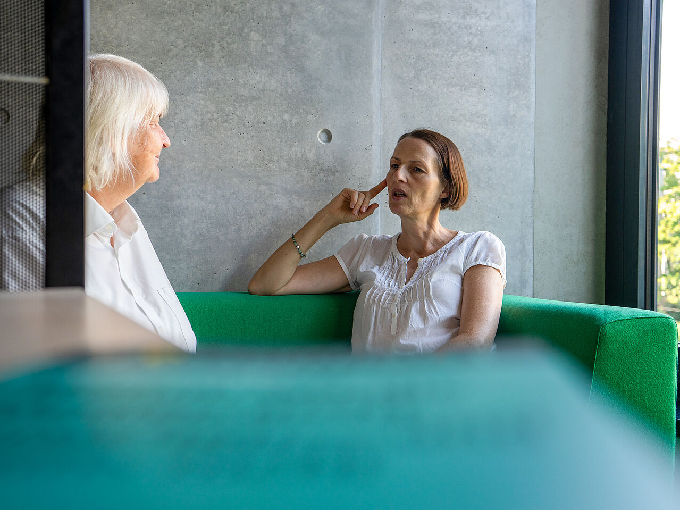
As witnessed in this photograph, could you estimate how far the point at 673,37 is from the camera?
227 cm

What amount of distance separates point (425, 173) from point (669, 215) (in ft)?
3.63

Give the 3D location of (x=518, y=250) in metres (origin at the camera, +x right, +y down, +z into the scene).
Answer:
(0.74, -0.02, 2.38)

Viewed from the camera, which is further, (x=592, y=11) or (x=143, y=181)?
(x=592, y=11)

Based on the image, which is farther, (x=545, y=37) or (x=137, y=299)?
(x=545, y=37)

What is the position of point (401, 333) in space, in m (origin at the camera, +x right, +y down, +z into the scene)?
(0.18, 0.23, 1.65)

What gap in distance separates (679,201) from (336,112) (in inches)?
53.7

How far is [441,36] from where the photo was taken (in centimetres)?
225

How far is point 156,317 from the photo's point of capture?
1335 millimetres

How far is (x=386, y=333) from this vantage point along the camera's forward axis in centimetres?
168

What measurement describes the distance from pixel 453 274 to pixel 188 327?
0.76 meters

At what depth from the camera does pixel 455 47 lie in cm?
227

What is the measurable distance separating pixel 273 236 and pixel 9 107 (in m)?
1.74

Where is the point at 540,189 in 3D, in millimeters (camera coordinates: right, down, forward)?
(851, -277, 2430)

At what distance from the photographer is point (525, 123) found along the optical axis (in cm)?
239

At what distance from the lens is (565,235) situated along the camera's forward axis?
2483mm

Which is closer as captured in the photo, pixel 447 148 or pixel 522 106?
pixel 447 148

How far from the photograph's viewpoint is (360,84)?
6.92 ft

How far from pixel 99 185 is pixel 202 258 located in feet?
2.26

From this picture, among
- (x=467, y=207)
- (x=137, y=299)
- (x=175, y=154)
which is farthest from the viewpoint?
(x=467, y=207)

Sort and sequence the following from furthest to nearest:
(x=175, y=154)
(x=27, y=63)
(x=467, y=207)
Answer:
(x=467, y=207) > (x=175, y=154) > (x=27, y=63)

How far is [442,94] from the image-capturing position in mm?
2246

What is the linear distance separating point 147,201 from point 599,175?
6.23 feet
